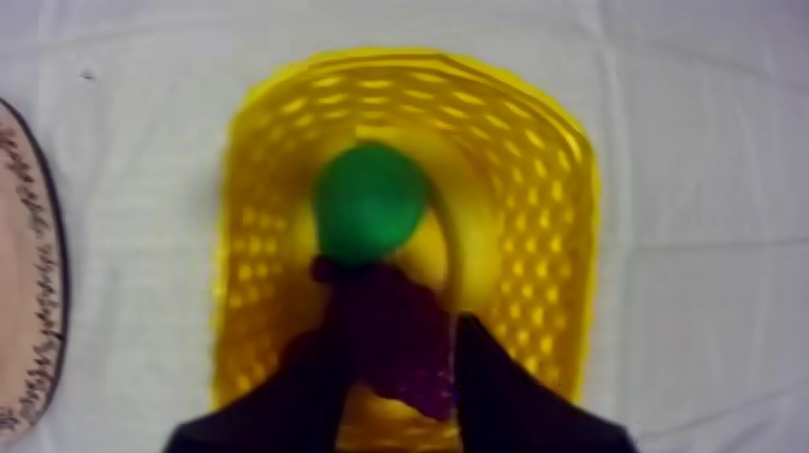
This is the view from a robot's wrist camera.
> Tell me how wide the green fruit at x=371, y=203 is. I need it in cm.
6.0 centimeters
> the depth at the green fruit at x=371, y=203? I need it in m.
0.244 meters
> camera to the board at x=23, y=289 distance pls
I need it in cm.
25.2 centimeters
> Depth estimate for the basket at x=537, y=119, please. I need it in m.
0.228 meters
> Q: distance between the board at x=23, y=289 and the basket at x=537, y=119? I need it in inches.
14.4 inches
